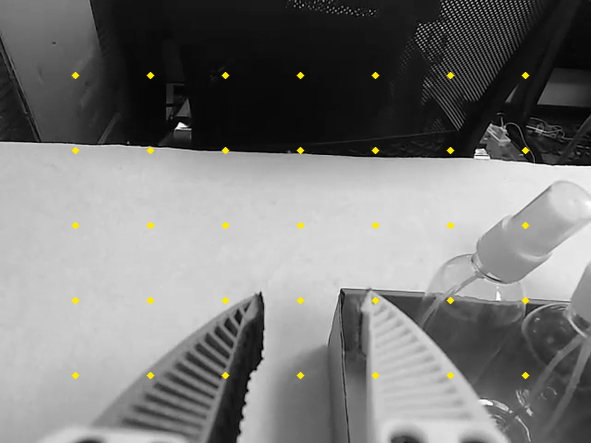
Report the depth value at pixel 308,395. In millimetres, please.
232 mm
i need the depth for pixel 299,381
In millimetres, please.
236 mm
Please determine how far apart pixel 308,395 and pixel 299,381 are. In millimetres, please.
9 mm
